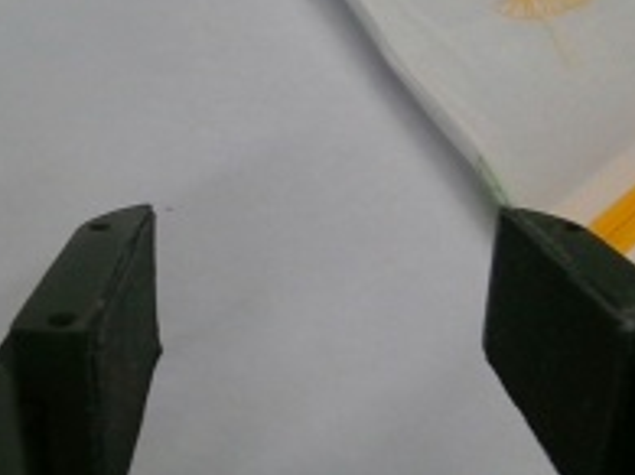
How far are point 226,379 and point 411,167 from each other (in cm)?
7.5

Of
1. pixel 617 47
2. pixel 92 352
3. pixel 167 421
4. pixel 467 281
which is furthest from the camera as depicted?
pixel 617 47

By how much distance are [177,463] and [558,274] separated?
0.298 feet

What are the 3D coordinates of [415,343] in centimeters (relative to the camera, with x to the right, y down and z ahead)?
(2.3, 2.5, 17.2)

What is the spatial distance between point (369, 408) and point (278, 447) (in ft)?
0.077

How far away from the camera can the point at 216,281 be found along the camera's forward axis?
6.30 inches

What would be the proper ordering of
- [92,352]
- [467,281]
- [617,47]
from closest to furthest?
[92,352]
[467,281]
[617,47]

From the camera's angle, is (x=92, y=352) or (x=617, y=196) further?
(x=617, y=196)

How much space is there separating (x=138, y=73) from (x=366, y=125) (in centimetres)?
6.0

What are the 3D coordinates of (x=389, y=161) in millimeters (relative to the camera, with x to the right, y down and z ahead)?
(18, -20, 187)

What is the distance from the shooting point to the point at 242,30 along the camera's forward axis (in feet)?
0.609

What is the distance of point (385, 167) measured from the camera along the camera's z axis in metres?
0.186

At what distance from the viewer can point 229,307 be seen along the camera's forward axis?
0.522ft

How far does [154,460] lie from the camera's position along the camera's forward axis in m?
0.143

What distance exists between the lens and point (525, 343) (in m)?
0.096

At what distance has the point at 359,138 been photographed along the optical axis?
0.612 ft

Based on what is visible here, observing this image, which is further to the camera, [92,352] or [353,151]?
[353,151]

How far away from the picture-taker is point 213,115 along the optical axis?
17.4cm

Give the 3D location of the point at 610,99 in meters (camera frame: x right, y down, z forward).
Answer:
(0.087, -0.042, 0.222)

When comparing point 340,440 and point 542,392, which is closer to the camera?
point 542,392

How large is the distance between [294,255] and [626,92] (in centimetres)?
12.4

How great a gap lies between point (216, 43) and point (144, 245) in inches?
3.85

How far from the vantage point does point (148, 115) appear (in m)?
0.168
